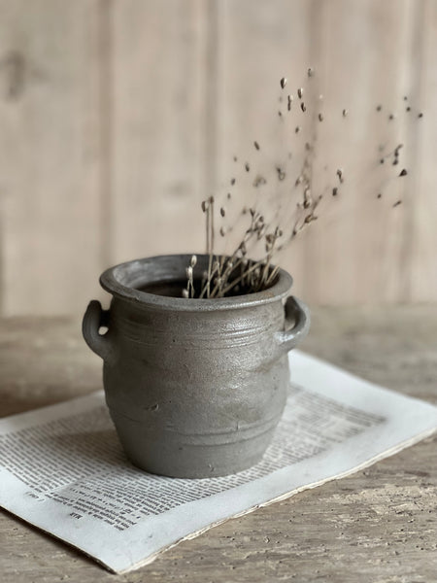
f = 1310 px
what is distance between the gray ceramic pot @ x=193, y=367 and the spot at x=299, y=361
Tell me briefly.
24cm or so.
What's the camera depth reading for the gray ceramic pot @ x=193, y=367? Answer in a sentence.
The depth is 83cm.
Out of the pot handle @ x=94, y=327 and the spot at x=74, y=366, which is closer in? Answer in a sentence.
The pot handle @ x=94, y=327 is in front.
